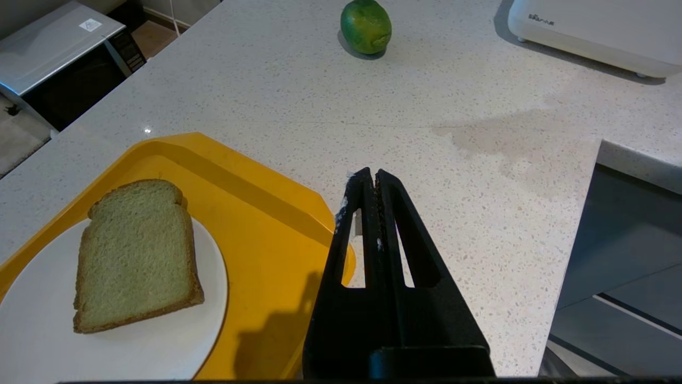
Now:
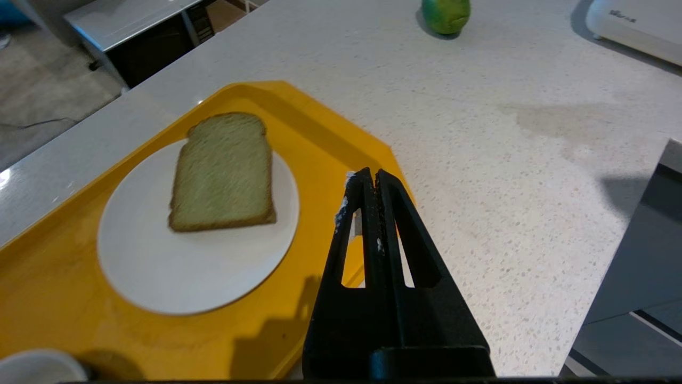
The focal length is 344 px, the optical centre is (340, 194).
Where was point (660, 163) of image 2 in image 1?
[597, 165]
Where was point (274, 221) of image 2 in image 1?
[200, 301]
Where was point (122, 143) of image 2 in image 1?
[16, 229]
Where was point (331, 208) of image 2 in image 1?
[265, 274]
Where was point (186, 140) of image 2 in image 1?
[89, 220]
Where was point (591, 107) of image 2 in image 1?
[525, 115]
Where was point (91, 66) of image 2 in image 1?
[11, 110]
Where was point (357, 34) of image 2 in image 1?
[277, 65]
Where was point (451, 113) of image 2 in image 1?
[384, 142]
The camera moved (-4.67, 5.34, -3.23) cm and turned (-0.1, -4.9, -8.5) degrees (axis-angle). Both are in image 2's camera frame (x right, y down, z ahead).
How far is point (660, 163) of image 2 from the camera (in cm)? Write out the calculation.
Match in image 1: (597, 165)
Lens distortion: too large to triangulate
Depth by eye ≈ 45.5 cm
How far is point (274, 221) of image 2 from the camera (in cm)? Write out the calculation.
Match in image 1: (200, 301)
Lens distortion: small
Without the rotation = (200, 301) rotated by (0.1, 4.9, 8.5) degrees = (220, 278)
Disparity in y = 278 - 221 = 57 px
Pixels from centre = 278 - 194 = 84 px
Depth = (focal length × move down - pixels from centre × move ahead) / disparity = (344 × 5.34 - 84 × (-3.23)) / 57 = (1836.96 - (-271.32)) / 57 = 2108.28 / 57 = 37.0 cm
